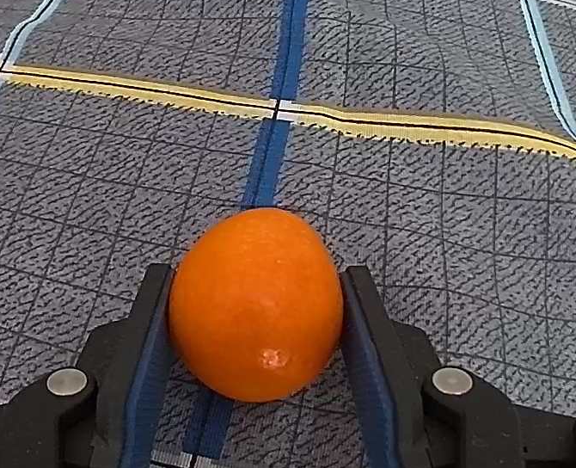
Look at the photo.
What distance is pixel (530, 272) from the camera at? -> 13.6 cm.
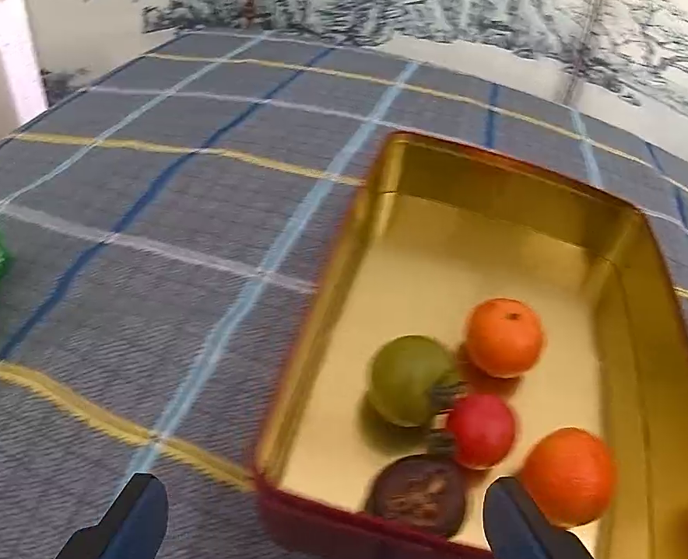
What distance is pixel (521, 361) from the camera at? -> 20.2 cm.
